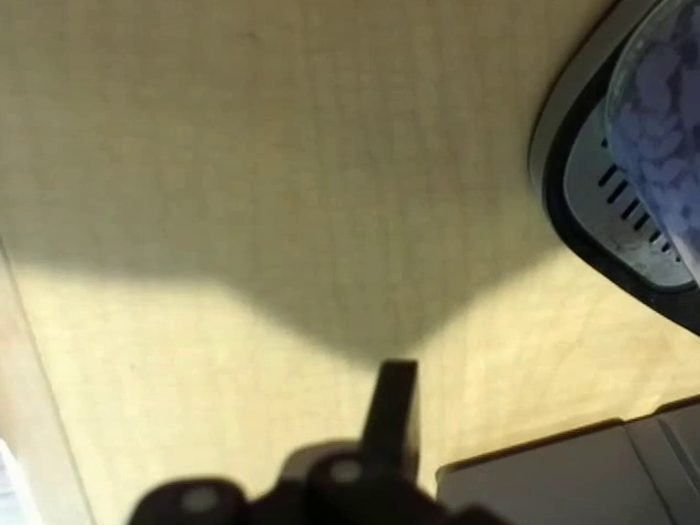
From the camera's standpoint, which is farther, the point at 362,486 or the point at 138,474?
the point at 138,474

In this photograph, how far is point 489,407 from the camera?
330mm

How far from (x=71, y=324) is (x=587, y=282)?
17.6 cm

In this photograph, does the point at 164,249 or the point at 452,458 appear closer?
the point at 164,249

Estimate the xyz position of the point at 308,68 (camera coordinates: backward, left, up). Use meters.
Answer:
(-0.231, 0.010, 0.053)

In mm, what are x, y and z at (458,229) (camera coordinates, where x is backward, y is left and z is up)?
(-272, -37, 11)

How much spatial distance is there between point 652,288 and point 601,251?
3.0 cm

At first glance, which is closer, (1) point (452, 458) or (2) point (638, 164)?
(2) point (638, 164)

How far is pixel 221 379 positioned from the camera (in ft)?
0.97

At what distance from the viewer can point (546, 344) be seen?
312 mm

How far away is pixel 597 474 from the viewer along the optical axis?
0.32 m

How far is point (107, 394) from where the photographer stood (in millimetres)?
293

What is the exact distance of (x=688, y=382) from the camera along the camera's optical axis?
33.9 cm

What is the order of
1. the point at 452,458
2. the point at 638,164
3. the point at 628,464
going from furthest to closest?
the point at 452,458 > the point at 628,464 > the point at 638,164

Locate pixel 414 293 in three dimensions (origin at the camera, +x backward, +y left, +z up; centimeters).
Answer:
(-28.7, -2.3, -1.1)

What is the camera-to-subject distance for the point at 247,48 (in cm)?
22.6

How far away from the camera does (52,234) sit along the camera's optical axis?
253mm

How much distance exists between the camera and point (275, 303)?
0.28 m

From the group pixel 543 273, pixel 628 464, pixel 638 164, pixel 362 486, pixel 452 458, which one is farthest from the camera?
pixel 452 458

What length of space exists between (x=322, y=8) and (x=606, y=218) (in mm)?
110

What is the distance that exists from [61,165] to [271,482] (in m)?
0.16

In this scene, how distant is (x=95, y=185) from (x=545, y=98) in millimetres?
133

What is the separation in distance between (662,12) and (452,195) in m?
0.09
